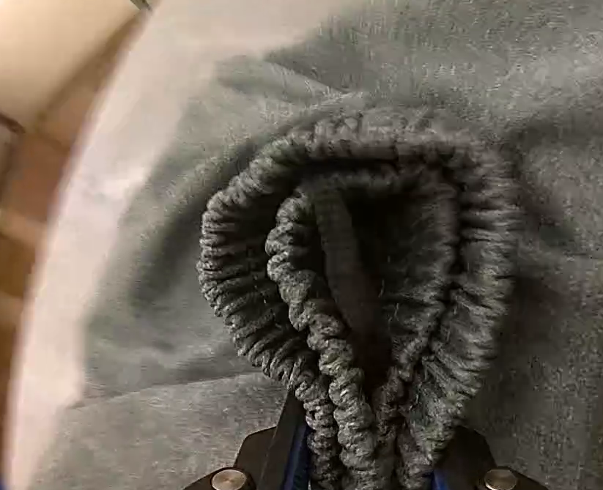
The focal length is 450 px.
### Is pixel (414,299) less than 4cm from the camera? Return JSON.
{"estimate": false}

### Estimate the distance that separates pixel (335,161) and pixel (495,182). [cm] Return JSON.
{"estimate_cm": 3.8}

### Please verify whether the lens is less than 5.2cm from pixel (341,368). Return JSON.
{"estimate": false}

